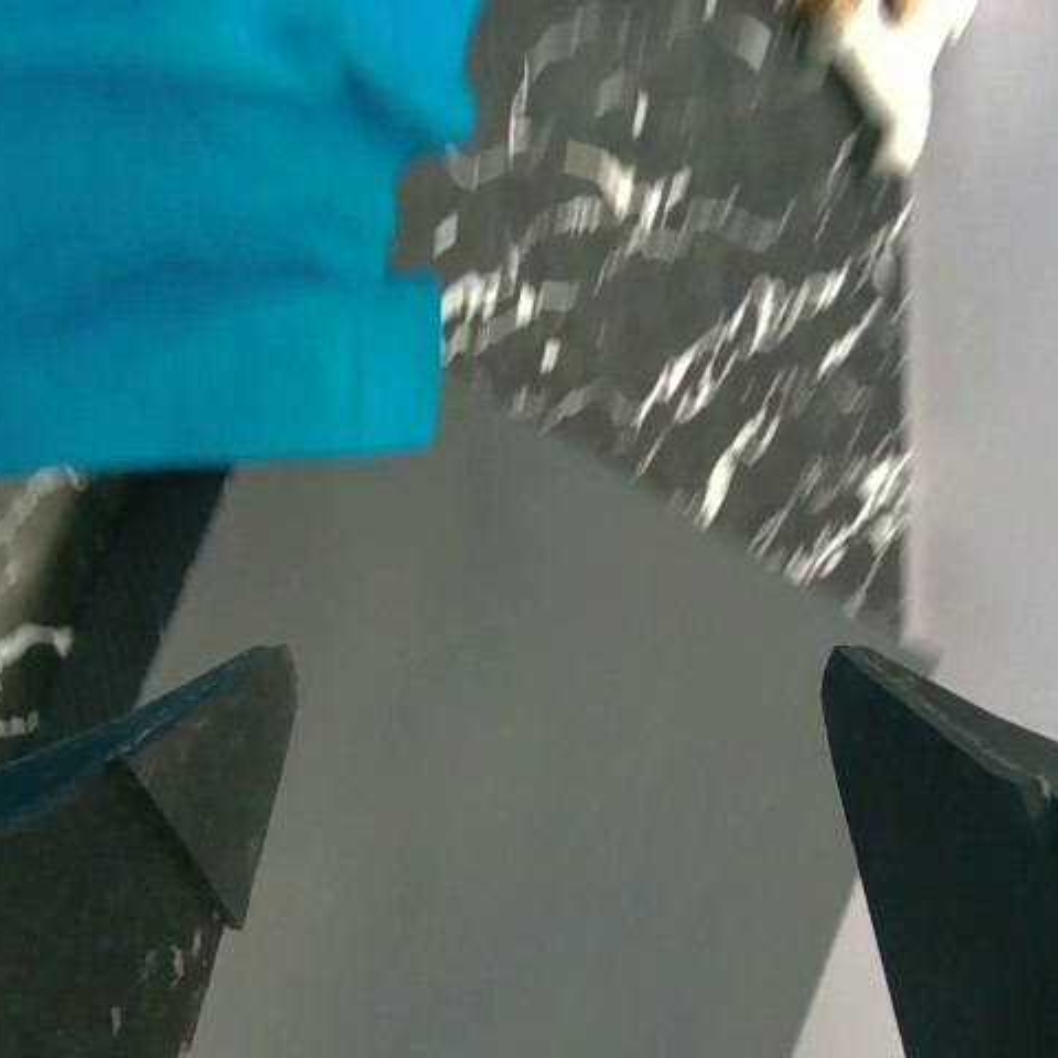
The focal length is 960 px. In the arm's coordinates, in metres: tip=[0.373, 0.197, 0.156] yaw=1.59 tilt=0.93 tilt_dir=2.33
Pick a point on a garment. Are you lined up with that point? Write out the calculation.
Garment: at (14, 214)
Where the gripper would land if lowered vertically: (234, 532)
Error right in the picture ~ -0.023 m
Error up in the picture ~ 0.067 m
Picture right, in the arm's axes = (cos(yaw), sin(yaw)) = (cos(1.59), sin(1.59)) = (-0.019, 1.000)
Picture up, in the arm's axes = (-sin(yaw), cos(yaw)) = (-1.000, -0.019)
Move = error right * picture right + error up * picture up = -0.023 * (-0.019, 1.000) + 0.067 * (-1.000, -0.019) = (-0.067, -0.024) m
Target = tip + move = (0.373, 0.197) + (-0.067, -0.024) = (0.306, 0.173) m
Length of the move = sqrt((-0.067)**2 + (-0.024)**2) = 0.071 m
Lined up (within 0.02 m)? 0.071 >= 0.02, so no
